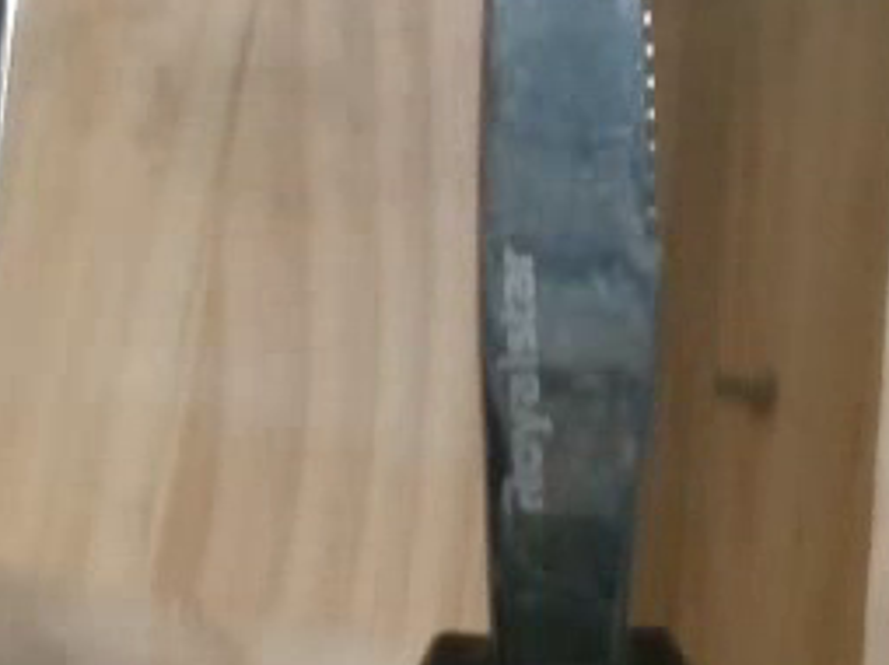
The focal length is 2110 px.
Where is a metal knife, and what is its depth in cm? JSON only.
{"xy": [565, 173], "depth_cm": 17.2}
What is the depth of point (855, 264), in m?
0.355
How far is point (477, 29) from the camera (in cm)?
45.1
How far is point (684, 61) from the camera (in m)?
0.452
